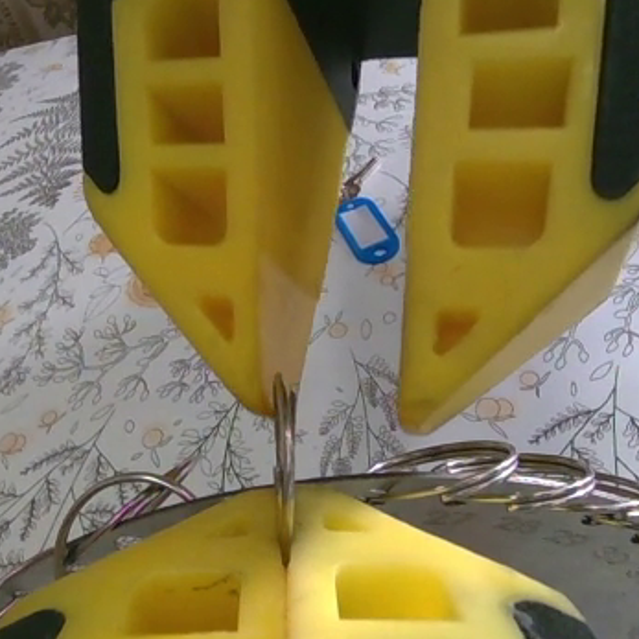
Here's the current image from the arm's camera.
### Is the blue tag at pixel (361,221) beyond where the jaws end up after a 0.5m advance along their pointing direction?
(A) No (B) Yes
A

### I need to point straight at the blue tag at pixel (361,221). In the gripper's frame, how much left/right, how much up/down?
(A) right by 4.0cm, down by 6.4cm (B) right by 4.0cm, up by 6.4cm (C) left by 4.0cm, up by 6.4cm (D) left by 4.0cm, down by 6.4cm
A

